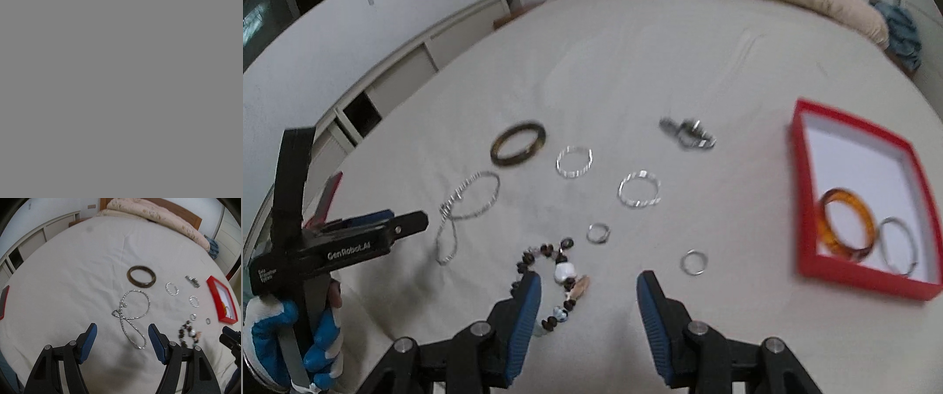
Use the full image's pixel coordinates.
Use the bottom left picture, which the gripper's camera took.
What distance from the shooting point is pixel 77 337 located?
13.7 cm

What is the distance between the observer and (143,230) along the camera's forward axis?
0.504 m

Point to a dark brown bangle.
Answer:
(141, 277)

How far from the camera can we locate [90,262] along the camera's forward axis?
24.0 cm

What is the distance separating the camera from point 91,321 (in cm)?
15.6

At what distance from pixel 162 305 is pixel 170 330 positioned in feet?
0.193

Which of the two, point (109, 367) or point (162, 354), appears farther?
point (109, 367)

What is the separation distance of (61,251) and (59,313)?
28.4 centimetres

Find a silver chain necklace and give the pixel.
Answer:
(132, 314)

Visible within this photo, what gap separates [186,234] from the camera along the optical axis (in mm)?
799

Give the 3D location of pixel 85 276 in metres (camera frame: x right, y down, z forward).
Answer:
(-0.092, -0.059, 0.211)

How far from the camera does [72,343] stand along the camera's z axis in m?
0.072

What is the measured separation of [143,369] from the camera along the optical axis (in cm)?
12.0

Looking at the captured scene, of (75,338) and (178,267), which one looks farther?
(178,267)

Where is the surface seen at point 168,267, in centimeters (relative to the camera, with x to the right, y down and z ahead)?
(15.3, -11.0, 27.2)

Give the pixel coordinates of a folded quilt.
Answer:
(150,216)

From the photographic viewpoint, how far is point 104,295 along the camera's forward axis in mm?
187

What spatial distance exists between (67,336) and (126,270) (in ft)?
0.675

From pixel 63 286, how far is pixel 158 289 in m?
0.230

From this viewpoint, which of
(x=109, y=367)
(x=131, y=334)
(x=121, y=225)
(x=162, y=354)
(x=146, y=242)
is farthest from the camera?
(x=121, y=225)
